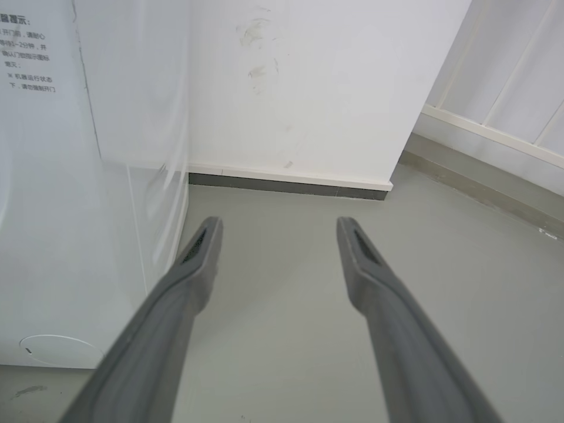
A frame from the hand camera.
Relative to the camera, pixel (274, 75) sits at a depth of 0.78 m.
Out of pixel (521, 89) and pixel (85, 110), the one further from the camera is pixel (521, 89).
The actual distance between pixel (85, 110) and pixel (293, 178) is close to 0.78 m.
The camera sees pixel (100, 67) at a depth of 0.22 m.
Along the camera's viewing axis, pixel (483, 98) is 1.26 m out.
